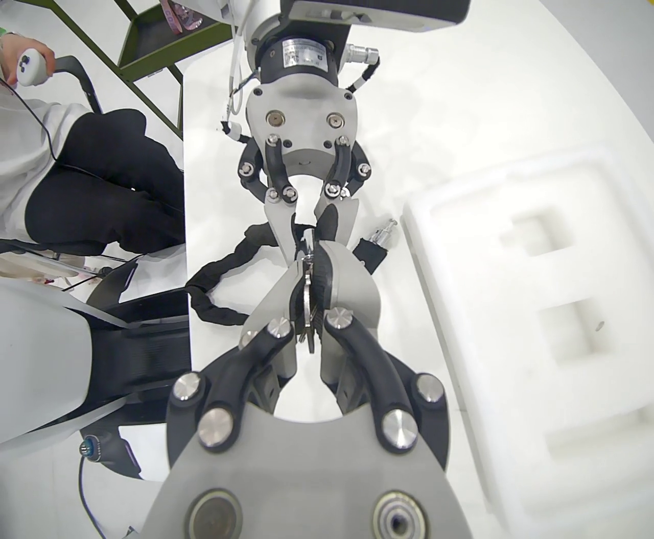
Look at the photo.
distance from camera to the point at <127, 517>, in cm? Roughly 83.1 cm
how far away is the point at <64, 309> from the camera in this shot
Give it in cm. Roughly 35.2 cm
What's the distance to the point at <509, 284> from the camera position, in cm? Roughly 21.0 cm
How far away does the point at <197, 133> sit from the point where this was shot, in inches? Roughly 15.8 in
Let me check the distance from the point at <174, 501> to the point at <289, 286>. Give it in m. Roughly 0.074 m
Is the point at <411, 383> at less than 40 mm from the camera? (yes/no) No
